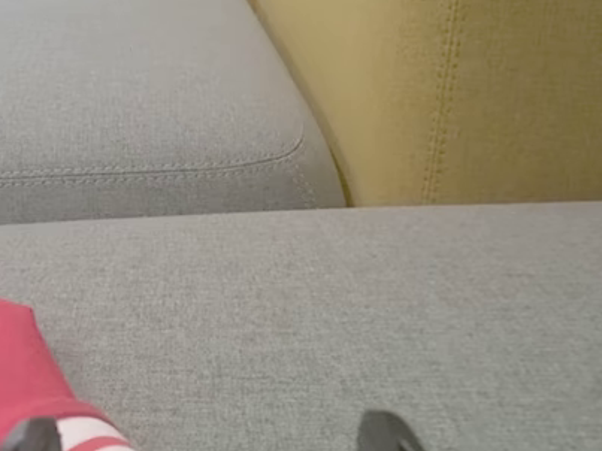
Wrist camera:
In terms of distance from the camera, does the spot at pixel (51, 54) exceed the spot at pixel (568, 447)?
yes
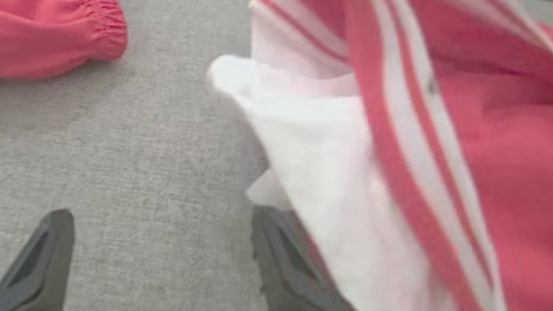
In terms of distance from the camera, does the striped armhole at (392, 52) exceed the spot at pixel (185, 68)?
no
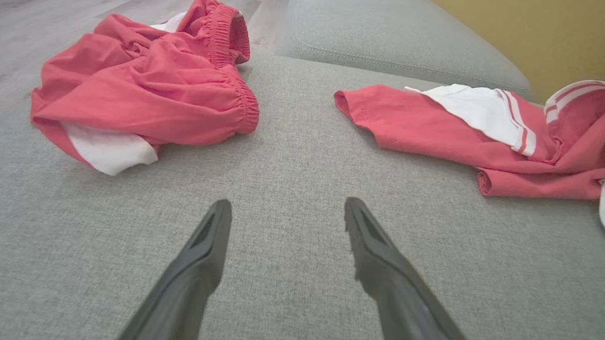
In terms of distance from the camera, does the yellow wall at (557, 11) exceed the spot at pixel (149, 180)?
yes
